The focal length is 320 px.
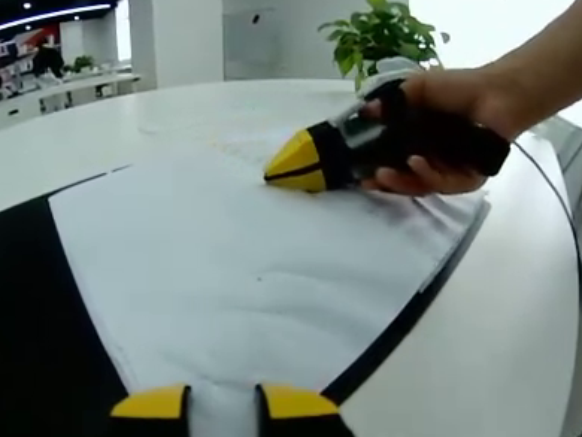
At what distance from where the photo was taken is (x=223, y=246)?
0.650 feet

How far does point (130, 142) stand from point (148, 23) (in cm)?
261.6

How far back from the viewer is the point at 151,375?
0.114 metres

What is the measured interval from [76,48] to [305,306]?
734.5 centimetres

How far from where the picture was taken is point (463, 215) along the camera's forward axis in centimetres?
25.9

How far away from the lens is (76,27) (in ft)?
15.052

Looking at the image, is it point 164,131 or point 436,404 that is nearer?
point 436,404

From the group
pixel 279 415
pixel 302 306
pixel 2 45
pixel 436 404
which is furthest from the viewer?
pixel 2 45

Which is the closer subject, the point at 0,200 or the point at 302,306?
the point at 302,306

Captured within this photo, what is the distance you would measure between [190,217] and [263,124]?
0.317 meters

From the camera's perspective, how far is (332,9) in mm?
2466

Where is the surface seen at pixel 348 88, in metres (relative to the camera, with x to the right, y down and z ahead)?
(0.244, -0.508, 1.158)

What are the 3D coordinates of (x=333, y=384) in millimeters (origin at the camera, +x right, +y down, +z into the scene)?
(22, 73, 126)

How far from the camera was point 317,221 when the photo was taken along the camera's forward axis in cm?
22.9

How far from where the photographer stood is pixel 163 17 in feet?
7.172

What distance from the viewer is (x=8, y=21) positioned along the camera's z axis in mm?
3325

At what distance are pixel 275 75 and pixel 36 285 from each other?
3.393 m

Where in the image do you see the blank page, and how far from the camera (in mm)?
[236, 273], 177 mm
